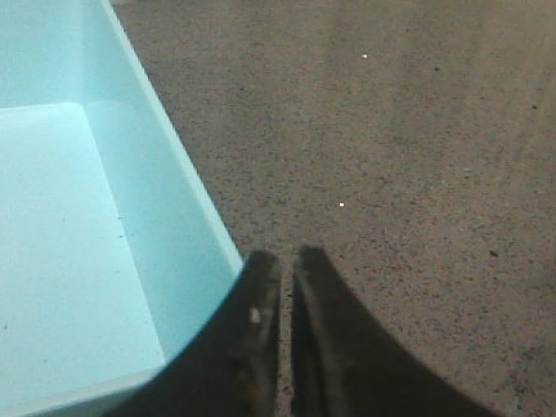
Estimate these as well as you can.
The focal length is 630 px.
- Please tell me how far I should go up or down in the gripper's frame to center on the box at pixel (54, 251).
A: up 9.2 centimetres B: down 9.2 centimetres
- B
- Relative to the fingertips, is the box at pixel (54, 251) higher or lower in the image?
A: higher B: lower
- A
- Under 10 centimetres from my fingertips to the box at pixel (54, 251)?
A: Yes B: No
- B
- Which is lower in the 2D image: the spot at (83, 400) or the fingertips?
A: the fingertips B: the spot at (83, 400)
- B
